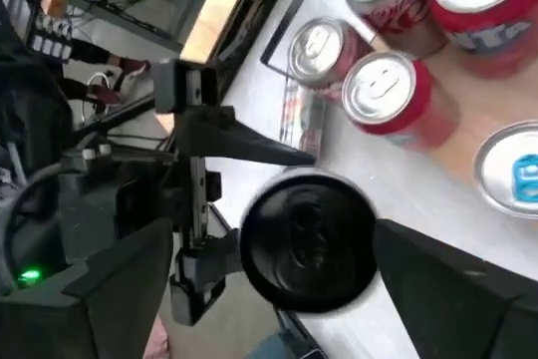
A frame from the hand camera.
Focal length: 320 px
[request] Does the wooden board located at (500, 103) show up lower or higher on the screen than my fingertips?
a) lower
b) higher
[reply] b
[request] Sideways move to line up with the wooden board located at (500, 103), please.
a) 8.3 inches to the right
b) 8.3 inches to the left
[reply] a
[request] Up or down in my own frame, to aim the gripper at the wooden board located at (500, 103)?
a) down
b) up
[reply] b
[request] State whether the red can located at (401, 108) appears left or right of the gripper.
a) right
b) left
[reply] a
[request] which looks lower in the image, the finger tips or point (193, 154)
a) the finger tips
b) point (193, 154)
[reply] a
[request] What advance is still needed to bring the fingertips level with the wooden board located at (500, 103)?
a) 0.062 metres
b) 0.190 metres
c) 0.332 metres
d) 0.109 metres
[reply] b
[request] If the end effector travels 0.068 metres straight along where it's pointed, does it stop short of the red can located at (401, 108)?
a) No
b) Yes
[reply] b
